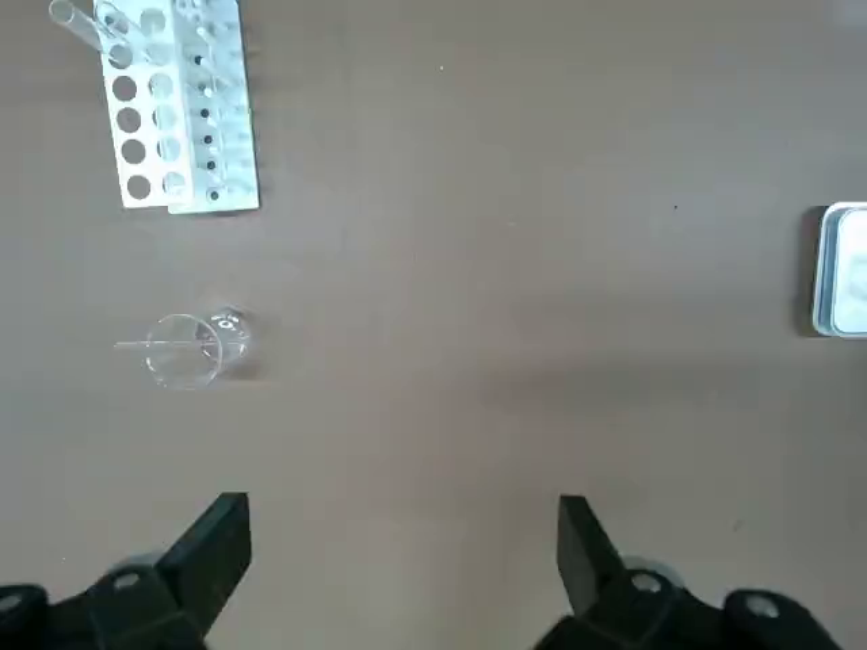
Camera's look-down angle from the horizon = 83 deg
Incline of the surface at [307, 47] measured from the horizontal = 0 deg
